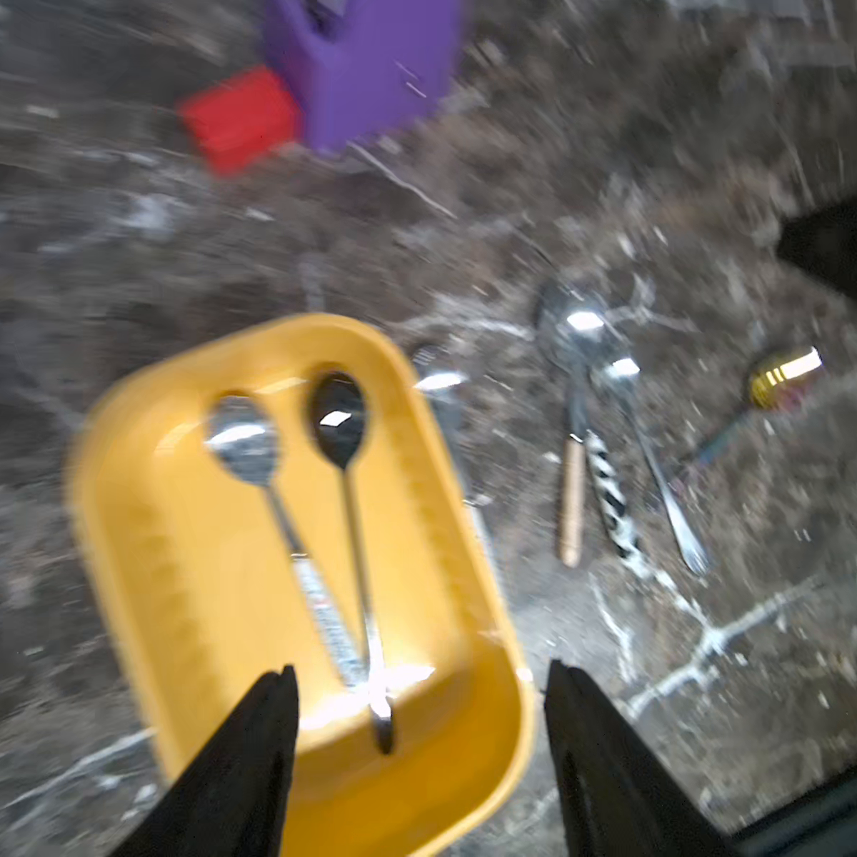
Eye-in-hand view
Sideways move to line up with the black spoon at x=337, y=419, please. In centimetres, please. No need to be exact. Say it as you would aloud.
Four centimetres to the left.

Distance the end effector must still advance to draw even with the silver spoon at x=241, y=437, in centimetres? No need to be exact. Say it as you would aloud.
Eighteen centimetres.

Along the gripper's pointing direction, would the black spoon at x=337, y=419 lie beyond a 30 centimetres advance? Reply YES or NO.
NO.

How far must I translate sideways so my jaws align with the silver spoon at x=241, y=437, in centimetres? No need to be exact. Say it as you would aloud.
Ten centimetres to the left.

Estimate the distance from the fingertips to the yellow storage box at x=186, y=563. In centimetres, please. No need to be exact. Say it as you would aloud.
Twenty-two centimetres.

